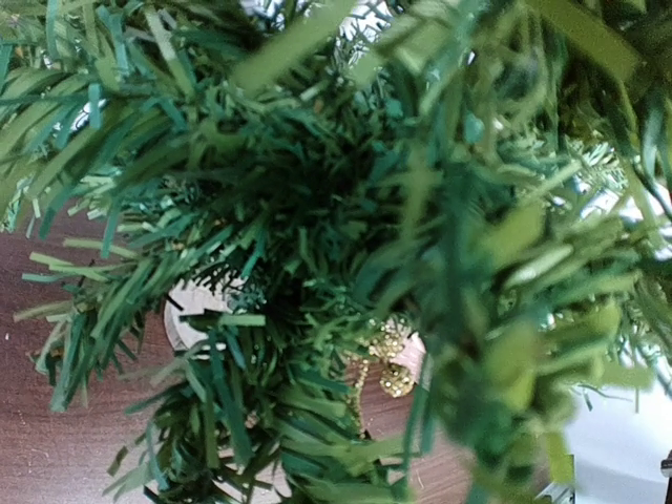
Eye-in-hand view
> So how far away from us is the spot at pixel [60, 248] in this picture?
219 mm
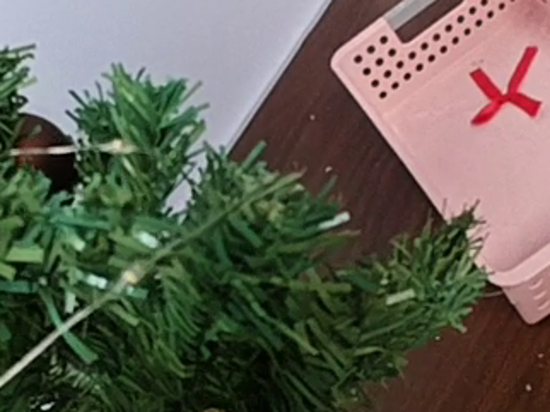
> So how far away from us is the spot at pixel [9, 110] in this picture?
156 mm
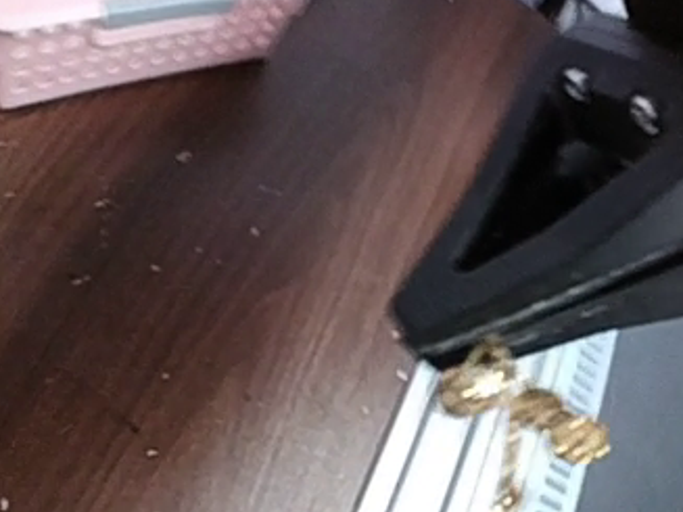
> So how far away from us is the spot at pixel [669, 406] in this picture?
459 mm
